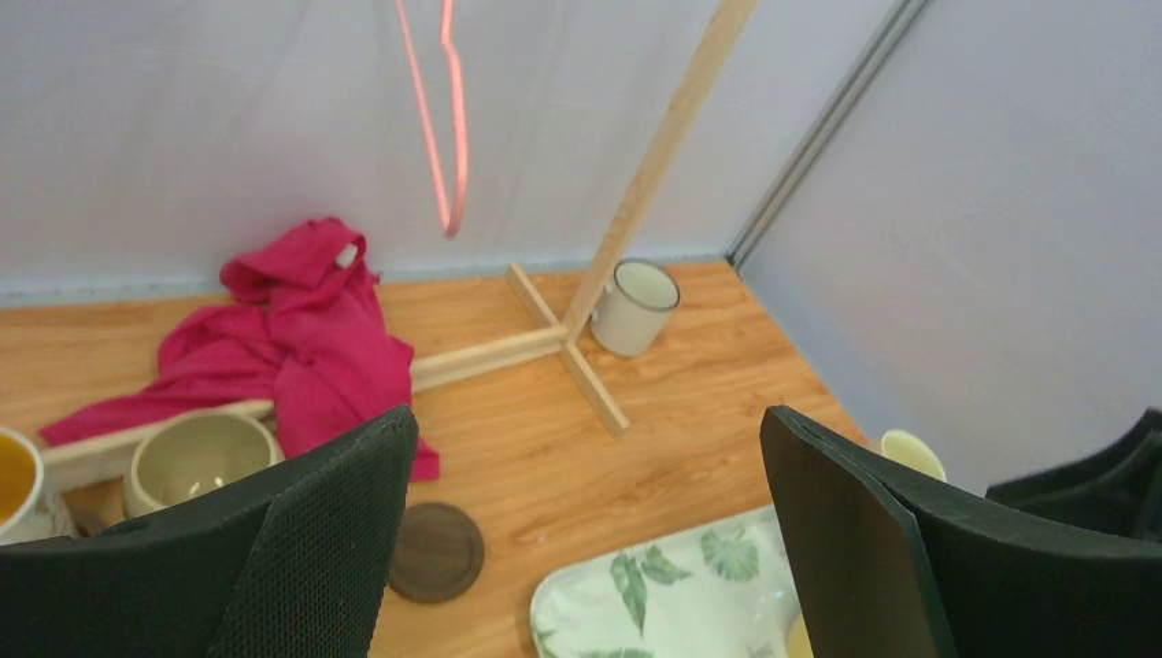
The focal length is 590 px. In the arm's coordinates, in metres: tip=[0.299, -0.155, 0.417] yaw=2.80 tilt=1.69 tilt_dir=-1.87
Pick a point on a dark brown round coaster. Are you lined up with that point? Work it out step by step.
Dark brown round coaster: at (437, 561)
Going straight down, the gripper lands: below the picture
Error right in the picture ≈ -0.001 m
Error up in the picture ≈ 0.141 m
Picture right, in the arm's axes = (cos(yaw), sin(yaw)) = (cos(2.80), sin(2.80)) = (-0.942, 0.335)
Picture up, in the arm's axes = (-sin(yaw), cos(yaw)) = (-0.335, -0.942)
Move = error right × picture right + error up × picture up = -0.001 × (-0.942, 0.335) + 0.141 × (-0.335, -0.942) = (-0.046, -0.133) m
New position = tip + move = (0.299, -0.155) + (-0.046, -0.133) = (0.253, -0.288) m
Distance to move = √((-0.046)² + (-0.133)²) = 0.141 m
Lined up (within 0.02 m)? 0.141 ≥ 0.02, so no
